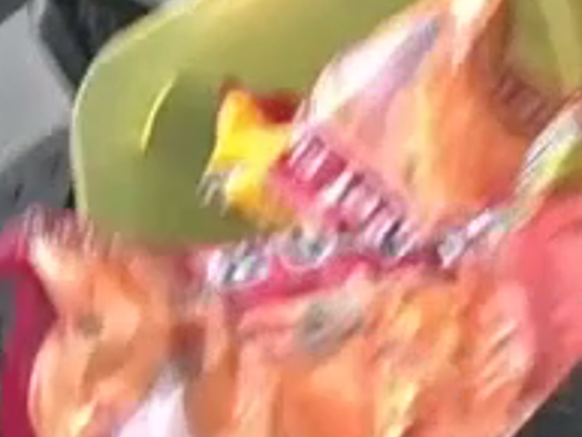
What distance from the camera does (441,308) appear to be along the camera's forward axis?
0.503ft

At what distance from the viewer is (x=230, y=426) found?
0.157 meters

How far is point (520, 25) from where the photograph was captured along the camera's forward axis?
18.4 centimetres

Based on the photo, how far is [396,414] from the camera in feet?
0.485

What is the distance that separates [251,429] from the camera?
0.512 feet

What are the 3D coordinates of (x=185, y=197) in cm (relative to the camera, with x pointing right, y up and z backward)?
(-2.3, 0.5, -24.8)

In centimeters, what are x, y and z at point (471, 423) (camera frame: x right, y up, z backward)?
(2.7, -3.0, -14.3)

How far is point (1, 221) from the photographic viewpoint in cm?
35.1

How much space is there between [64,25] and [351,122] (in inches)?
6.06

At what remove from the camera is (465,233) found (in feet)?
0.537

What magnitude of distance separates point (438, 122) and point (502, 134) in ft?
0.043

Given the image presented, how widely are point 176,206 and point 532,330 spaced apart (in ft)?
0.399

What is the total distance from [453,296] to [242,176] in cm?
8.4

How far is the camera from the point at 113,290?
0.174 meters

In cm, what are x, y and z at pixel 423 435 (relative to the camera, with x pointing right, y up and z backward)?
(2.0, -3.2, -14.5)

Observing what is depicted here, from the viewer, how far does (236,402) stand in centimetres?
15.8
